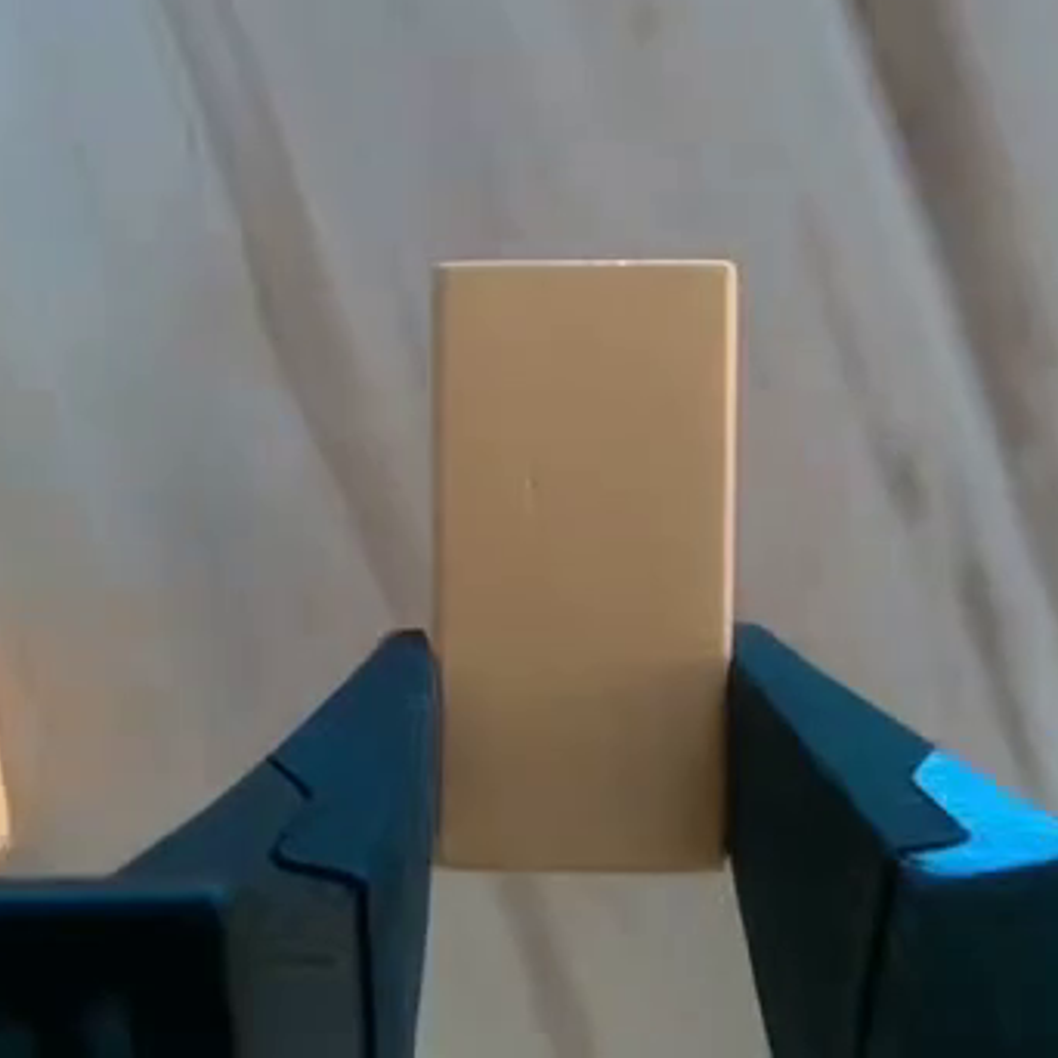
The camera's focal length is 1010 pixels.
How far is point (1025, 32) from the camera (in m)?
0.16
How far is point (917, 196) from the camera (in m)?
0.16
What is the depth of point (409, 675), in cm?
9.3
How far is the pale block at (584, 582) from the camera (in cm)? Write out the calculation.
Actual size ≈ 5.8 cm
Edge pixels: (584, 264), (584, 867)
Size in pixels = 867 - 264 = 603 px
Depth = focal length * actual size / size in pixels = 1010 * 5.8 / 603 = 9.7 cm
